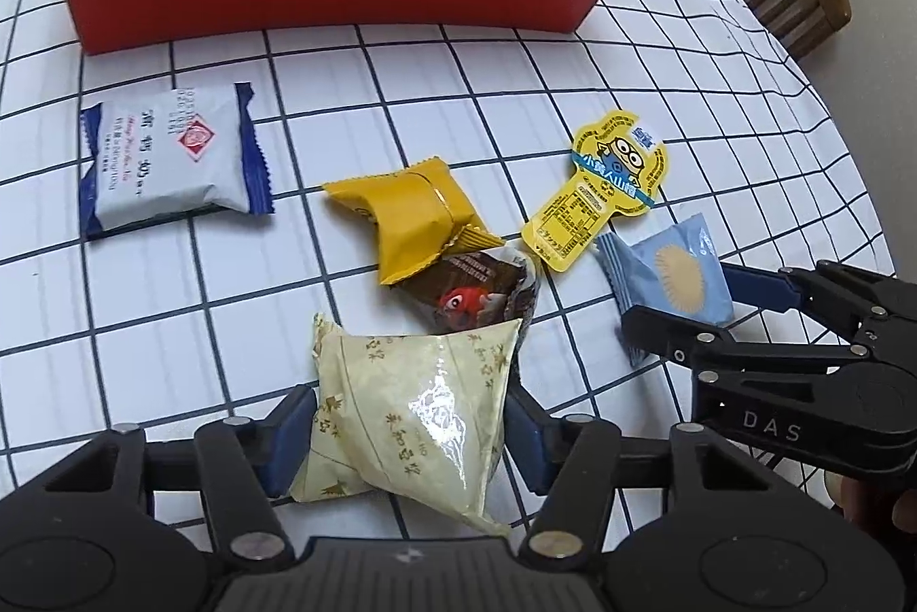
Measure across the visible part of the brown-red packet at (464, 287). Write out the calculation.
Real size ~ 5.1 cm
Edge pixels: (400, 281), (536, 294)
Apparent size = sqrt((536 - 400)**2 + (294 - 281)**2) = 137 px
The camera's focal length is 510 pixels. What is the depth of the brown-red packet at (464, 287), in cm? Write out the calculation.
Distance from the camera = focal length * real size / apparent size = 510 * 5.1 / 137 = 19.0 cm
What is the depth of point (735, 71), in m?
0.33
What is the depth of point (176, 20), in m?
0.20
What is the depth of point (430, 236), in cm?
18.7
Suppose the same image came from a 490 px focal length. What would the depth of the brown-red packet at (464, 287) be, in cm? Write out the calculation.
Distance from the camera = focal length * real size / apparent size = 490 * 5.1 / 137 = 18.2 cm
